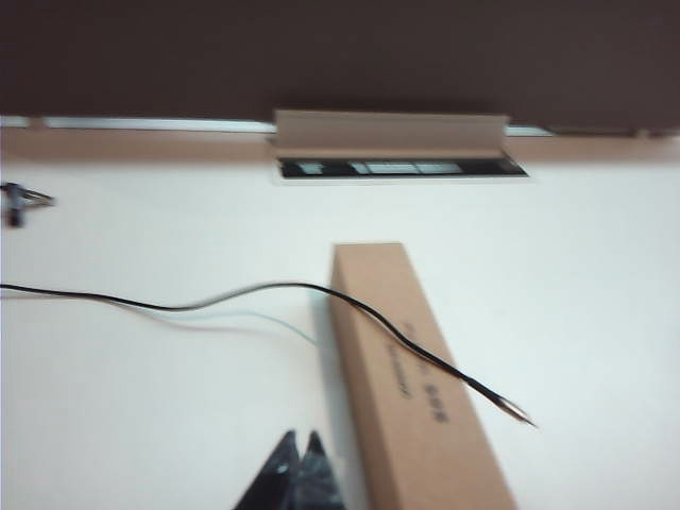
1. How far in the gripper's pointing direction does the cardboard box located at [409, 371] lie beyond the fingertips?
About 18.8 centimeters
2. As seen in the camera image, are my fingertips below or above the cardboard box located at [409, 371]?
Below
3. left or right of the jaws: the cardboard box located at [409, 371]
Right
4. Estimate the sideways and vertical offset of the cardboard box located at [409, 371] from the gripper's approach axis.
Right: 4.9 centimeters; down: 15.1 centimeters
